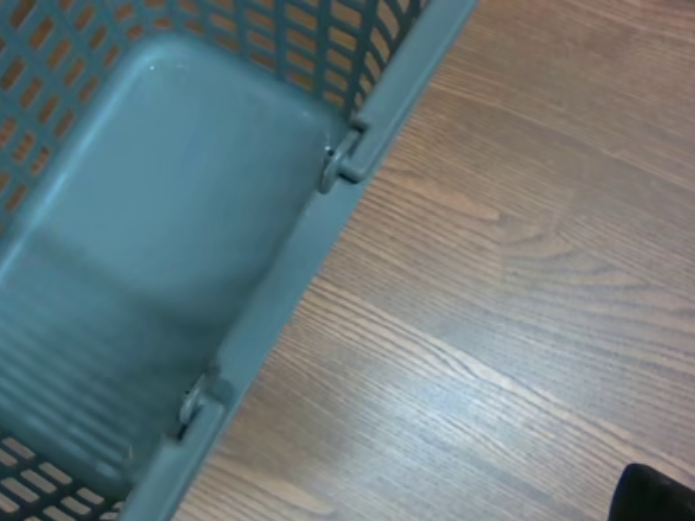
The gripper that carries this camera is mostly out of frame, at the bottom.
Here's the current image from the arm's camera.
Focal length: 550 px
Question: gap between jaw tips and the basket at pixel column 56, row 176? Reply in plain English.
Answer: Distance from the claw tips to the basket is estimated at 44.8 cm.

